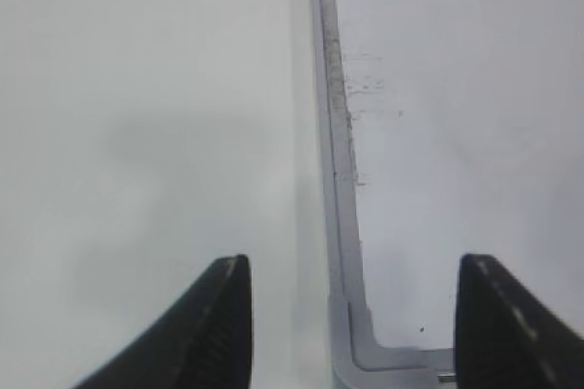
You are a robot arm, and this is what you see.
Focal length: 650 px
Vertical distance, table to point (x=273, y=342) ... 0.0in.
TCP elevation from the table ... 7.6in.
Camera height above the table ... 12.1in.
